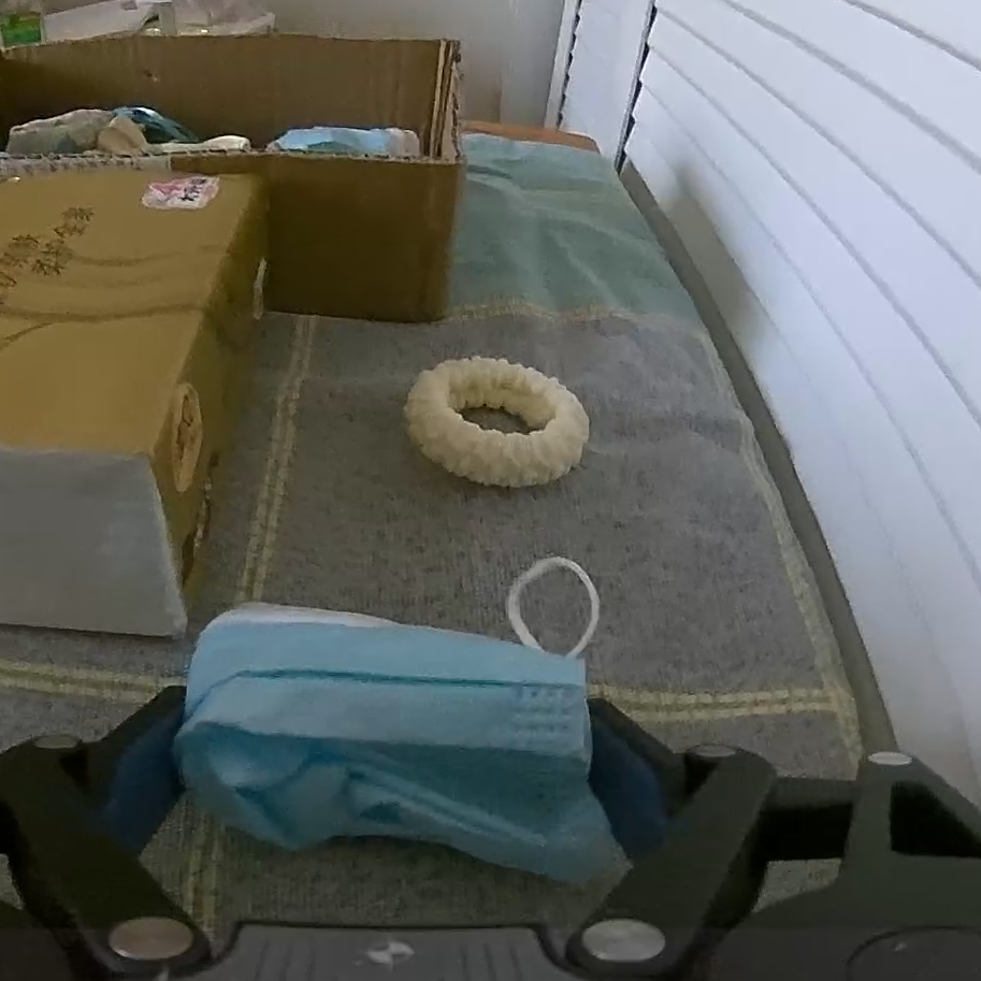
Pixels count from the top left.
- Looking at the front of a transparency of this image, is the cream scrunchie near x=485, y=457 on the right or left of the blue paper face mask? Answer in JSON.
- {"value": "right"}
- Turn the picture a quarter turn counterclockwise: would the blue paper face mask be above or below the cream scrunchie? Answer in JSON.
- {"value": "below"}
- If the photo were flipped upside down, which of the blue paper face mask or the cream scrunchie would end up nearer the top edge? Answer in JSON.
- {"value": "the blue paper face mask"}
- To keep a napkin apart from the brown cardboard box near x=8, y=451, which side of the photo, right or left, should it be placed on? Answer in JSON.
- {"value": "right"}
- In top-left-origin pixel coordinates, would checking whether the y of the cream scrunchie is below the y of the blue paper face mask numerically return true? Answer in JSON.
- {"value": "yes"}
